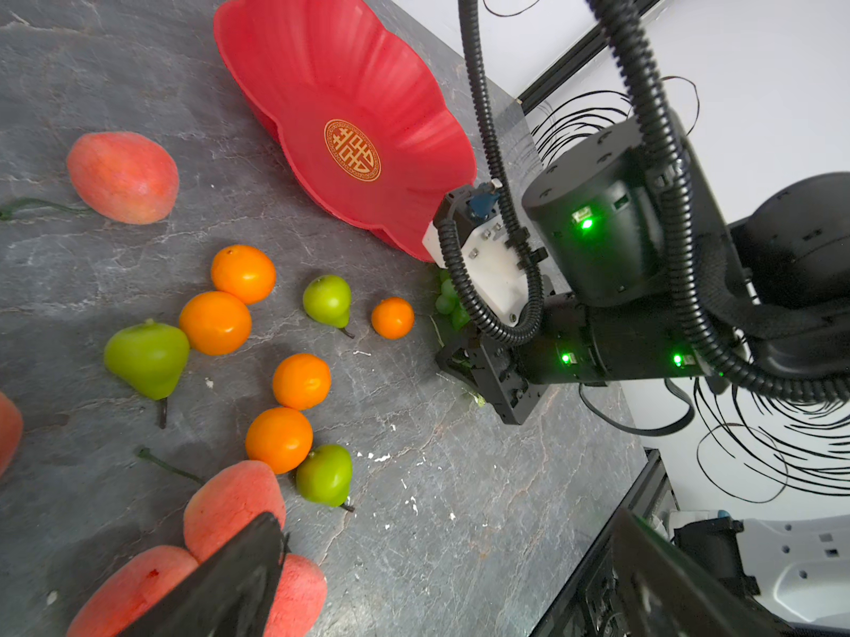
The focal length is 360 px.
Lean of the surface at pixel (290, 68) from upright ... 53°
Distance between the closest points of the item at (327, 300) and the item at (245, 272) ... 2.4 centimeters
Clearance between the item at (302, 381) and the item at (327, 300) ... 3.1 centimeters
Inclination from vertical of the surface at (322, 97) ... 87°
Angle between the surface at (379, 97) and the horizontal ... 43°
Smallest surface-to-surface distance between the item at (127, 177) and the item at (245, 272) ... 2.8 centimeters
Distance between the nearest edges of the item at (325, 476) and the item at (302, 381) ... 2.2 centimeters
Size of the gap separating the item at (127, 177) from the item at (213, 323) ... 4.0 centimeters
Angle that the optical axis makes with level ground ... 42°
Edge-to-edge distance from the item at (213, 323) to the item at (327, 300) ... 4.2 centimeters
